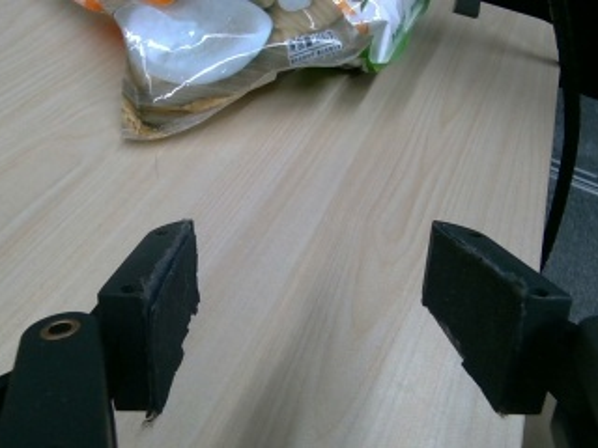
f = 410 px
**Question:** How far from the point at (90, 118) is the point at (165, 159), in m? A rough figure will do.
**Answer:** About 0.05 m

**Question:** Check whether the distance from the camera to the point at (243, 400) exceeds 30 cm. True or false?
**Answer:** False

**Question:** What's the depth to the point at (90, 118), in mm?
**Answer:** About 224 mm

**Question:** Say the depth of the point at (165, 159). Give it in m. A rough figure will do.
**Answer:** About 0.21 m

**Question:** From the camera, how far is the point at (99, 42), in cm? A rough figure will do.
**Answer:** About 27 cm

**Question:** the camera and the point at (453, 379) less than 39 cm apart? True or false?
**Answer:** True

